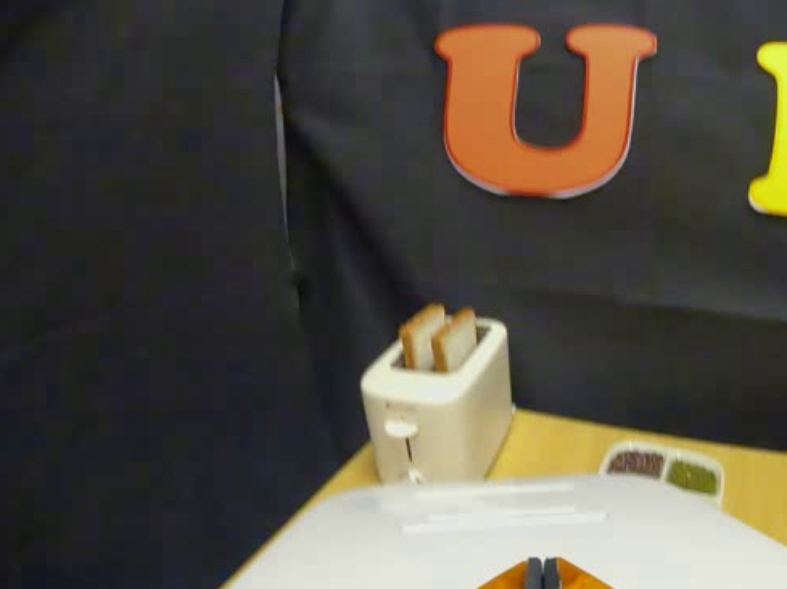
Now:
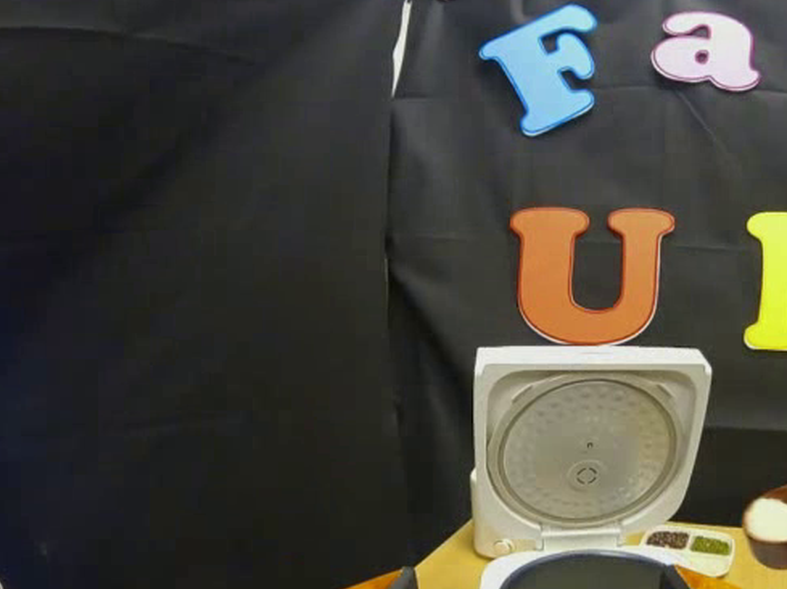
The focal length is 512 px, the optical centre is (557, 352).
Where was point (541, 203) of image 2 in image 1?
[477, 22]
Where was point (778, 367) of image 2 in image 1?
out of view
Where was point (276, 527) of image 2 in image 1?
[164, 451]
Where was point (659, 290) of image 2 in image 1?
[633, 124]
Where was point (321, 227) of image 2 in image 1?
[193, 76]
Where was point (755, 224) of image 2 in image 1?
[768, 55]
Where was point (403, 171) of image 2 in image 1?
[306, 2]
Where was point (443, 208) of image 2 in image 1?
[353, 38]
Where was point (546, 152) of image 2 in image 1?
out of view
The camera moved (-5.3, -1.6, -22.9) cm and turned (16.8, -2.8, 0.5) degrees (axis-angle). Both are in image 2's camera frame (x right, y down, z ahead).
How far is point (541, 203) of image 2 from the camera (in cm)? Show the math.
Match in image 1: (477, 22)
Lens distortion: too large to triangulate
Depth by eye ≈ 94.2 cm
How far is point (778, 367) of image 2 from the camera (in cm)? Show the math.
Match in image 1: out of view, so can't triangulate
Depth by eye ≈ 86.9 cm
